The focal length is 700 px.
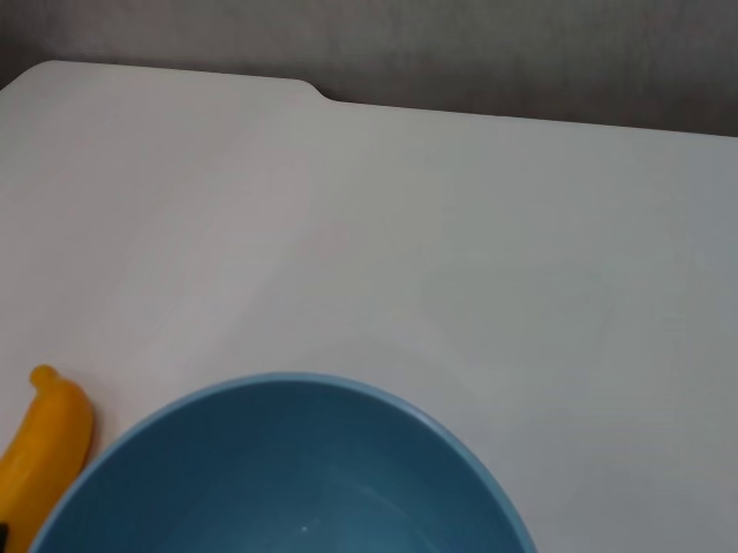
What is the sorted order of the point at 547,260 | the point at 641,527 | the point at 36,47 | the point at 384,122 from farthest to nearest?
the point at 36,47
the point at 384,122
the point at 547,260
the point at 641,527

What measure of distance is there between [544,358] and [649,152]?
140mm

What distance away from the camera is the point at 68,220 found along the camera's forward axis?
1.511 ft

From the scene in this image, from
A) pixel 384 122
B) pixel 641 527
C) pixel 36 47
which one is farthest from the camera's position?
pixel 36 47

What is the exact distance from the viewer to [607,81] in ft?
1.29

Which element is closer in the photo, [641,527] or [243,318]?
[641,527]

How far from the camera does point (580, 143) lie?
0.39 m

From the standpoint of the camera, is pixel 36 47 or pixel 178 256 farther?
pixel 36 47

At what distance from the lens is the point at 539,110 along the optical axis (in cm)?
43.8

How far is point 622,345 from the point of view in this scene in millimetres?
307

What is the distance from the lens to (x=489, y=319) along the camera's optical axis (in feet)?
1.09

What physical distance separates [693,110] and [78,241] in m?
0.38

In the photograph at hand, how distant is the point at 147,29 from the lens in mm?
518

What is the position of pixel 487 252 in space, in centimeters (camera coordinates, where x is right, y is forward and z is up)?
(5.7, 36.2, 1.3)

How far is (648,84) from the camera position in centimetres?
38.6

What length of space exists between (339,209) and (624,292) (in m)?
0.17

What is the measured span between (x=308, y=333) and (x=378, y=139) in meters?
0.15

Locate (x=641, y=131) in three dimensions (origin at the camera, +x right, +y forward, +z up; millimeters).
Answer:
(144, 384, 80)

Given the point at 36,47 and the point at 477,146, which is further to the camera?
the point at 36,47

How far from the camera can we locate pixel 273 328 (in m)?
0.36

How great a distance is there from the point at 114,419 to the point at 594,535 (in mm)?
225

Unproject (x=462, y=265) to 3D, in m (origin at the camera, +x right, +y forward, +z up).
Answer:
(0.044, 0.359, 0.007)

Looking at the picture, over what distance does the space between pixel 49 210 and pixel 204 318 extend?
17.1 cm
